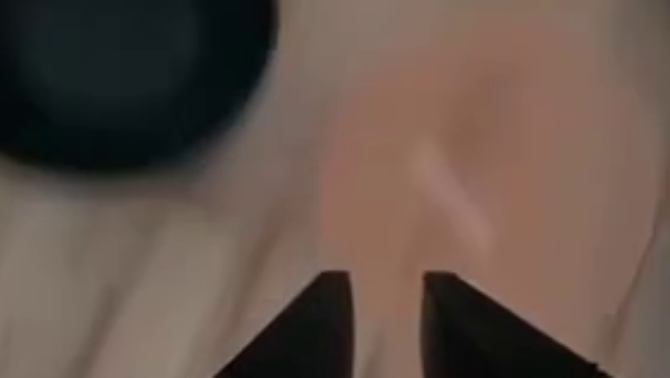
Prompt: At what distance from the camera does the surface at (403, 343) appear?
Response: I'd estimate 0.438 metres.

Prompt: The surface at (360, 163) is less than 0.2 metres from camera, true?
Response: no

